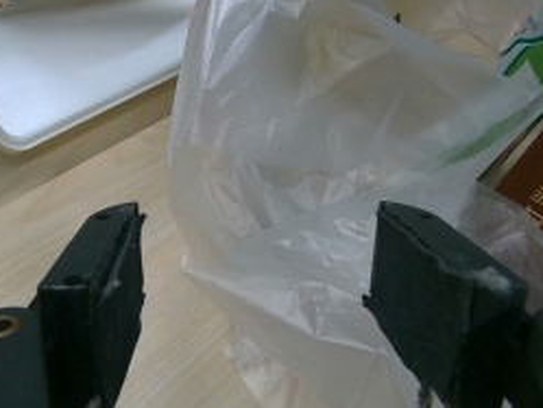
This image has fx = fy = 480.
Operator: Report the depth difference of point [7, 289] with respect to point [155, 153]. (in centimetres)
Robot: -6.5 centimeters.
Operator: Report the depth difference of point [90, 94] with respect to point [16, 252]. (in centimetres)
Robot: 7.3 centimeters.
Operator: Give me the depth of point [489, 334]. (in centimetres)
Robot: Around 7.4 centimeters.
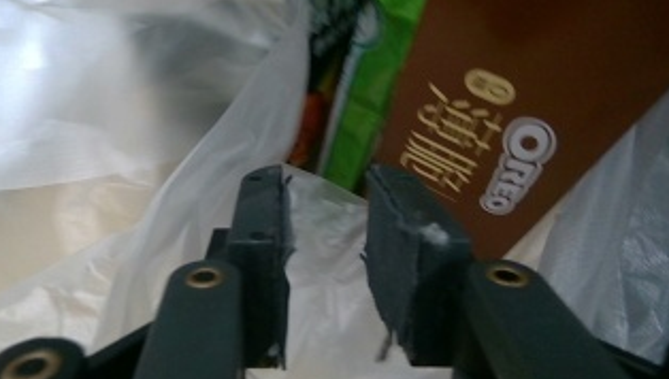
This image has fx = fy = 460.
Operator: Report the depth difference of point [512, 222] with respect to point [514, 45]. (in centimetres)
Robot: 4.4 centimeters.
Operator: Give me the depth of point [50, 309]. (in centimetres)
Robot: Around 19.9 centimeters.
